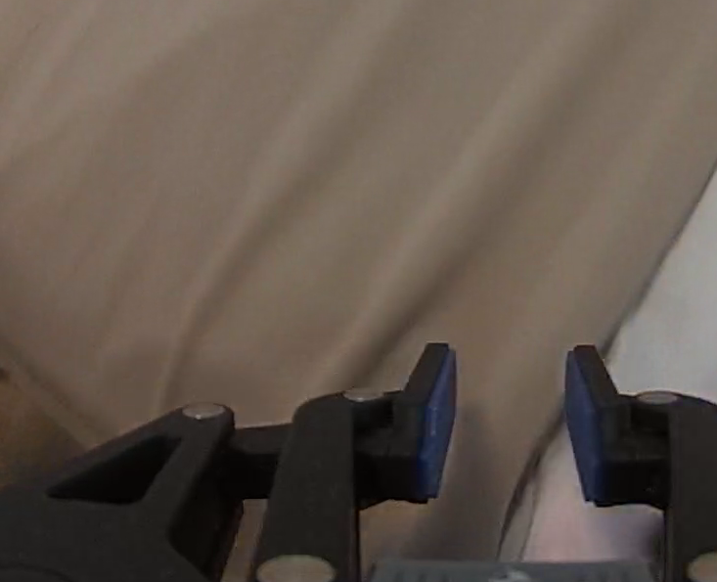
(1) What's the depth to the spot at column 89, row 391 in cm? Round it. Return JSON.
Solution: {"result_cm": 26}
(2) please estimate depth for the spot at column 171, row 111
Report lengths in cm. Round it. Return JSON.
Solution: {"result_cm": 26}
(3) The spot at column 673, row 58 is how far from the camera in cm? Round it. Return JSON.
Solution: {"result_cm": 21}
(4) Range to the spot at column 693, row 130 in cm? Round it. Return JSON.
Solution: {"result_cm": 20}
